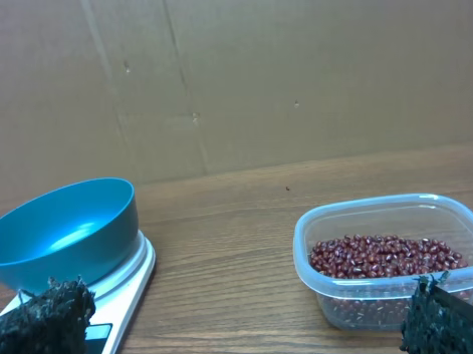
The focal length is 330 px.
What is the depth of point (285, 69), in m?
0.56
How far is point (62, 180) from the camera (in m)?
0.68
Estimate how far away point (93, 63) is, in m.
0.58
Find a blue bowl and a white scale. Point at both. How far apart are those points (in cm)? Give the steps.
Blue bowl: at (66, 215), depth ≈ 42.7 cm
White scale: at (117, 289), depth ≈ 35.0 cm
Offset in the image plane ≈ 12.3 cm
Depth offset = 42.7 − 35.0 = 7.7 cm
Distance = √(offset in the image plane² + depth offset²) = √(12.3² + 7.7²) = 14.5 cm
